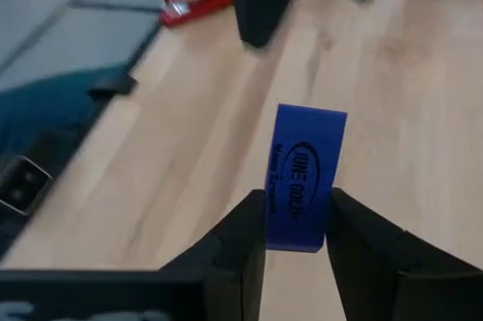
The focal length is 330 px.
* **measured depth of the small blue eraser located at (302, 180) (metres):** 0.099
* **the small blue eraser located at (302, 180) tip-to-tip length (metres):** 0.045
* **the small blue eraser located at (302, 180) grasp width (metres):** 0.020
